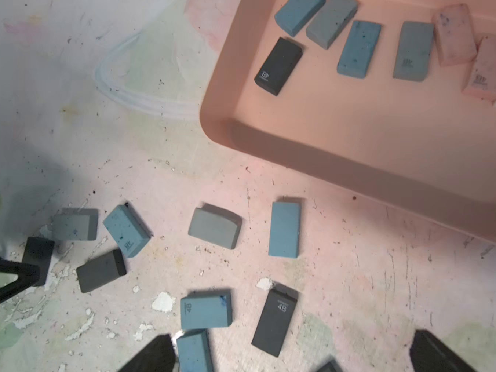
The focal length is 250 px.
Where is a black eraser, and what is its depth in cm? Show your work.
Pixel: (284, 57)
Endpoints: (264, 89), (293, 42)
Span in the image = sqrt((293 - 264)^2 + (89 - 42)^2) = 55 px
True span ≈ 5.0 cm
Distance from the camera = focal length * true span / span in the image = 250 * 5.0 / 55 = 22.7 cm
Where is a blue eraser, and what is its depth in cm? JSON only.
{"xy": [298, 9], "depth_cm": 23.4}
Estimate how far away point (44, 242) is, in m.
0.263
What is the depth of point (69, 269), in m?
0.259
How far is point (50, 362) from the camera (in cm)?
25.0
